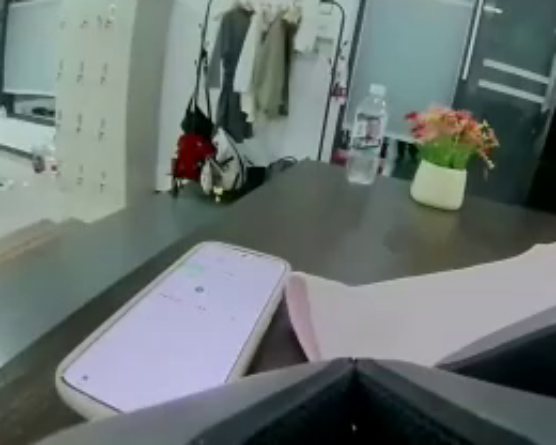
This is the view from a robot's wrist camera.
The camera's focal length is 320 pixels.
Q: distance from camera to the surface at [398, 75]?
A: Around 2.35 m.
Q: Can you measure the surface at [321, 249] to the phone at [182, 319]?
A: About 0.19 m, straight-line.
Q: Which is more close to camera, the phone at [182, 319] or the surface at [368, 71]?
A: Should be the phone at [182, 319].
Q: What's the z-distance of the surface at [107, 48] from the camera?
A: 2.32 m from the camera.
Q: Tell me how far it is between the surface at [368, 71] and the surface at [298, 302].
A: Estimated: 2.66 m.
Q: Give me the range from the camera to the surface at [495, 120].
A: The depth is 2.15 m.
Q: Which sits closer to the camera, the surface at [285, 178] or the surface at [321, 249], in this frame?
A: Going with the surface at [321, 249].
